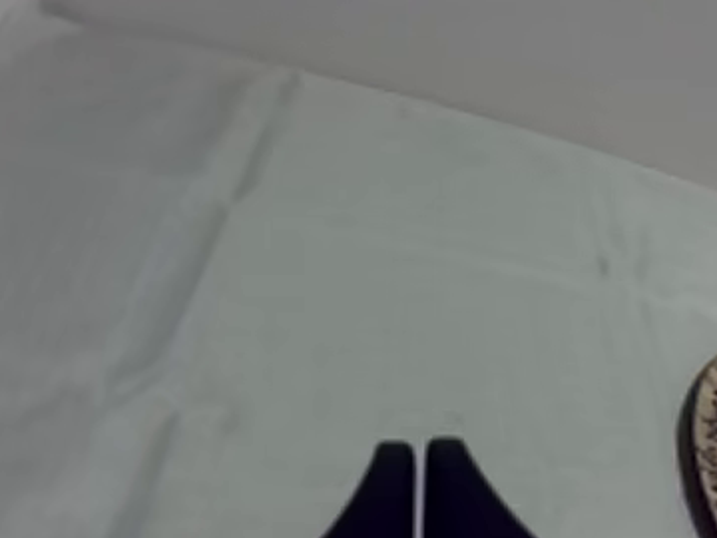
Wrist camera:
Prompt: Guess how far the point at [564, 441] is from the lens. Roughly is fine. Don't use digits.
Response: thirty-nine centimetres

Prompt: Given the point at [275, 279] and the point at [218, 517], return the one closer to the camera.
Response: the point at [218, 517]

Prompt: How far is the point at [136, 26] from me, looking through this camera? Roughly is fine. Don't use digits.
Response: sixty-five centimetres

